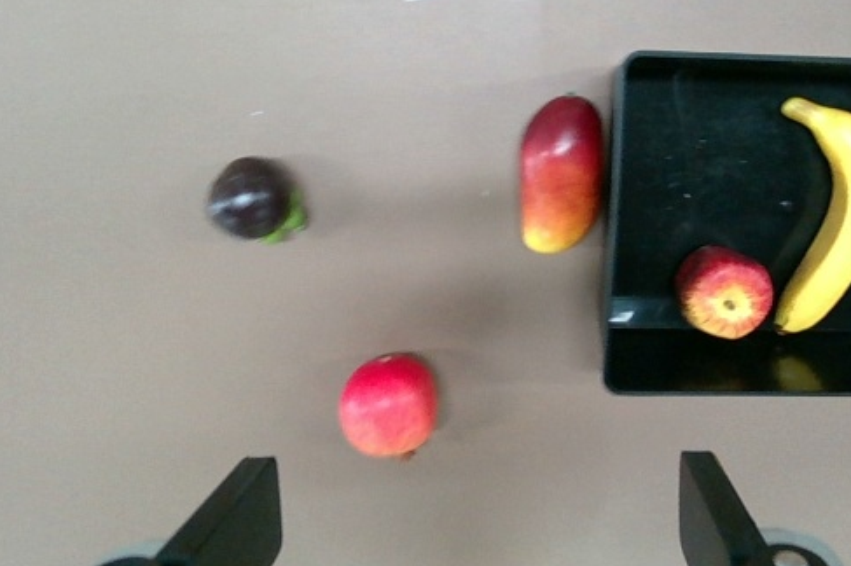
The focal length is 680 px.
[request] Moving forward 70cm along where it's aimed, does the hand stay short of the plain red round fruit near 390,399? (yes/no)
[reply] No.
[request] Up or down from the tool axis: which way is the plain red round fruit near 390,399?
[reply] Down.
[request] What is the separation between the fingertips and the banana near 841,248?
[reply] 43.9cm.
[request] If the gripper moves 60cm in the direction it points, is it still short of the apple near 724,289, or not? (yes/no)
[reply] No.
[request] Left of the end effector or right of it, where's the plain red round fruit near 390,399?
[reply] Left.
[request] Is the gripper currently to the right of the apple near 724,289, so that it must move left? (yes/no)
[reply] No.
